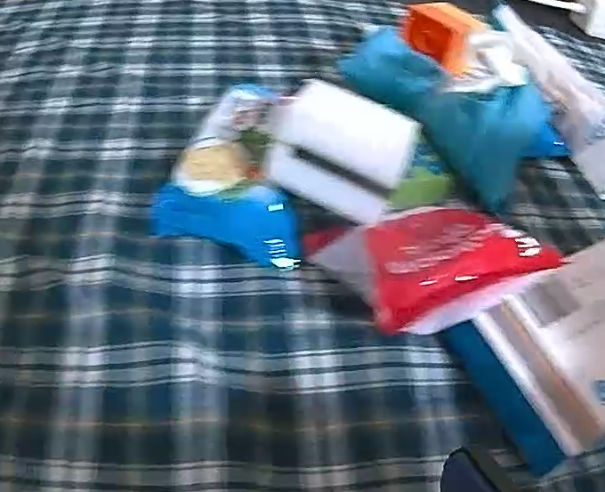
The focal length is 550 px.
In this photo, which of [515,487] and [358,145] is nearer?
[515,487]

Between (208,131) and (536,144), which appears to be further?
(536,144)

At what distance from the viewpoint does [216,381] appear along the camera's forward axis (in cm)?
16.3

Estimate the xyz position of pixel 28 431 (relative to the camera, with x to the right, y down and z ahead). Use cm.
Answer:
(-8.0, 5.5, 14.1)

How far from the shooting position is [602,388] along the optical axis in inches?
6.25

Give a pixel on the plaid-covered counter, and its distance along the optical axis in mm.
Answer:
(127, 379), 159 mm

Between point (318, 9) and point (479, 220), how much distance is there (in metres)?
0.27

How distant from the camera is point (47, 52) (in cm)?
29.7

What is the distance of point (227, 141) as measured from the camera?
214 millimetres

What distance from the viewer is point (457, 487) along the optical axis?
0.324 ft

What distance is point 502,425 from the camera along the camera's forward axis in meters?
0.17

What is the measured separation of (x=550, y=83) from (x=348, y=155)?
185 mm

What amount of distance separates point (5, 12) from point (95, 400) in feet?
1.11

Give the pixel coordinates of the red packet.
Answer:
[447,263]

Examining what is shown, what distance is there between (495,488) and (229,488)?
0.260 feet

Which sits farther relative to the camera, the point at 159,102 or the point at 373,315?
the point at 159,102

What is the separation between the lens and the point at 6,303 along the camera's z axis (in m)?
0.17

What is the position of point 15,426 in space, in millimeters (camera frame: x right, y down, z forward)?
(-85, 54, 141)

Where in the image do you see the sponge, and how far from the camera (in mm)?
[345, 148], 181 mm

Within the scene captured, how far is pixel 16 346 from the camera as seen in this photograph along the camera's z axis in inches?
6.29
